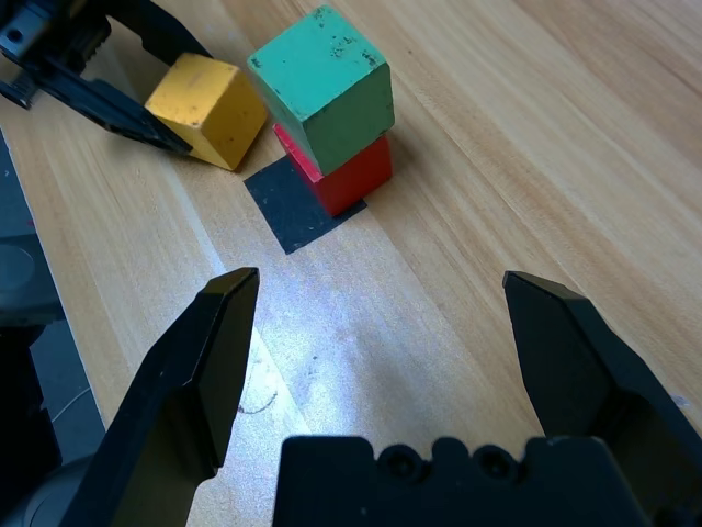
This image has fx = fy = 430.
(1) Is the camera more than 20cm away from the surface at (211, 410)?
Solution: no
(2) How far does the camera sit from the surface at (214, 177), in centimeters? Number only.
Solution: 24.6
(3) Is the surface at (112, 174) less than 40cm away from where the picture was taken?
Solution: yes
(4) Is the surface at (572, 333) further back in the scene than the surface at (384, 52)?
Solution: no
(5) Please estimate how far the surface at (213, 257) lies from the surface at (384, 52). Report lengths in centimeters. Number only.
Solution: 15.8
